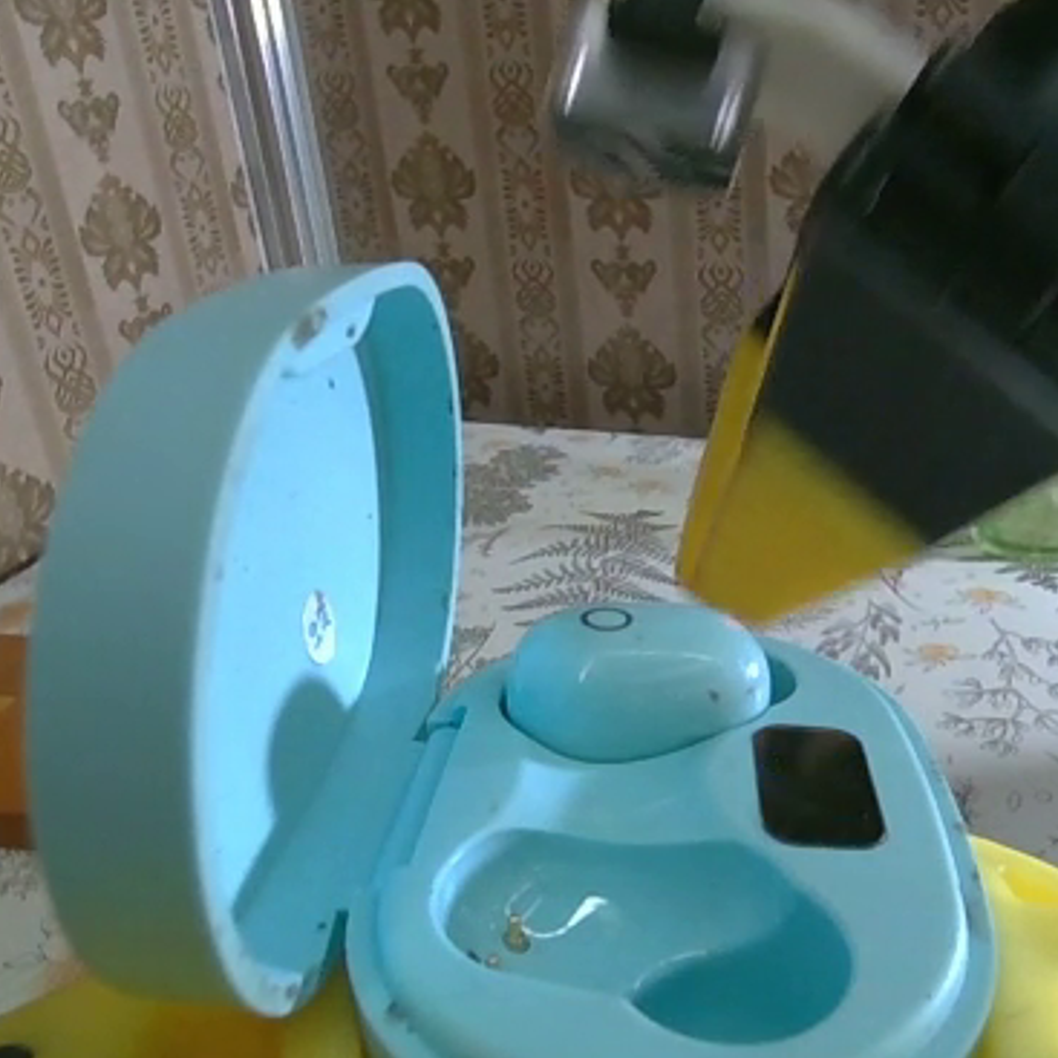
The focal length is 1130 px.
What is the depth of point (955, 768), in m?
0.437
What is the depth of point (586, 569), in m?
0.601
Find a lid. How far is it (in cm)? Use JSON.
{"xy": [209, 471], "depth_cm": 5.0}
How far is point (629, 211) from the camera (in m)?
0.764
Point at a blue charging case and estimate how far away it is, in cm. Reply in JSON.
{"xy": [644, 900], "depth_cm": 6.9}
